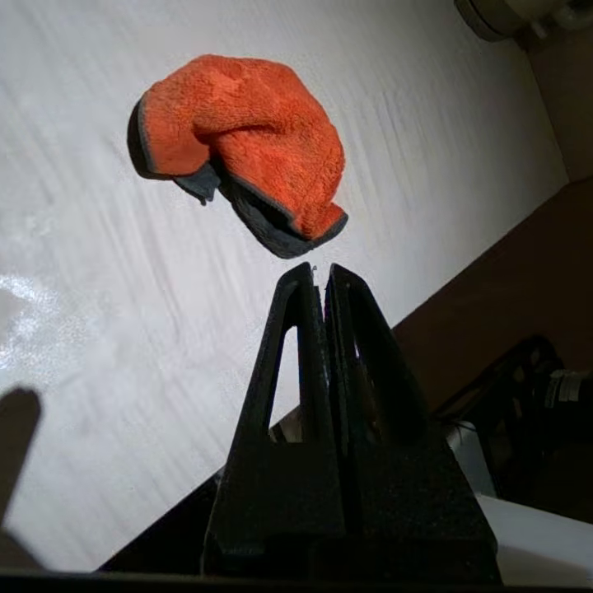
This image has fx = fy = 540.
Quick question, how long is the orange fluffy cloth? Roughly is fine. Say it as you would aloud. One hundred forty-five millimetres.
will need to grip the orange fluffy cloth, how wide is it
Roughly is fine. Say it as you would aloud. Ninety-eight millimetres.
Where along the depth axis is the orange fluffy cloth, counting from the camera? Roughly is fine. Say it as you would aloud. Three hundred fifty-nine millimetres.
